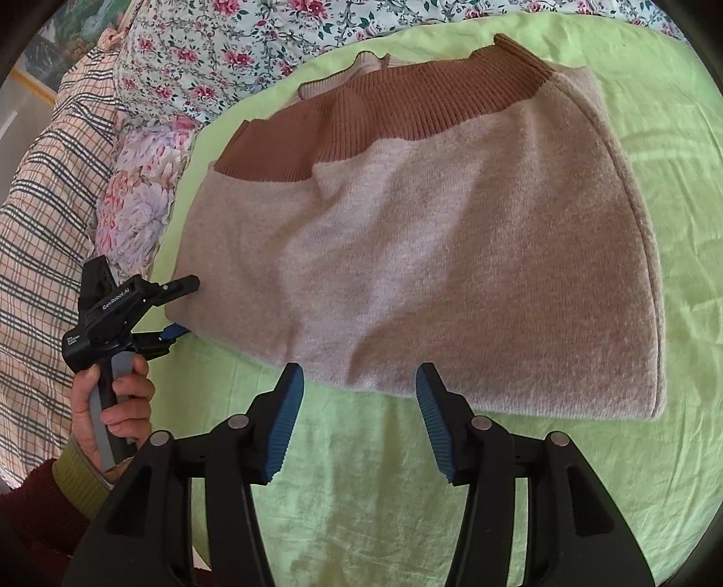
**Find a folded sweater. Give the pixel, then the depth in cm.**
x=452, y=253, 15.6 cm

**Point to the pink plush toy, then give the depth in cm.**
not in view

